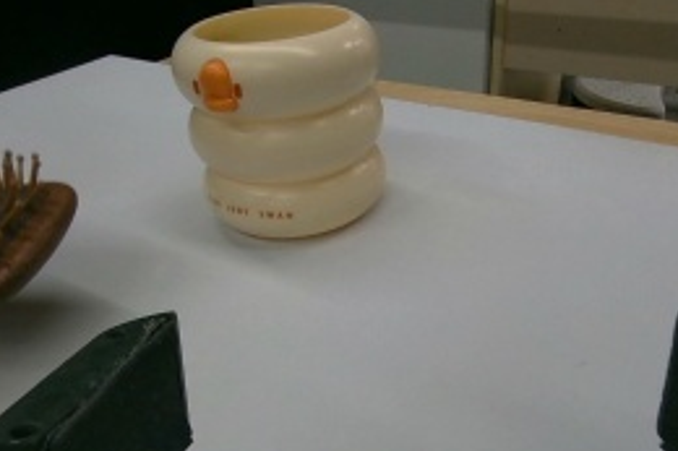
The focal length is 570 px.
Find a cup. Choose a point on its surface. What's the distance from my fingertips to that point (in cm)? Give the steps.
Where the fingertips would meet: at (418, 335), depth ≈ 11.2 cm
Cup: at (280, 118), depth ≈ 26.1 cm
Forward = object depth − fingertip depth = 26.1 − 11.2 = 14.9 cm
Right of the fingertips ≈ -5.2 cm
Down from the fingertips ≈ -9.1 cm
Distance = √(forward² + right² + down²) = √(14.9² + (-5.2)² + (-9.1)²) = 18.2 cm
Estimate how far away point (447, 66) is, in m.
1.482
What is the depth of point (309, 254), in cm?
29.3
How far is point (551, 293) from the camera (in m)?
0.255
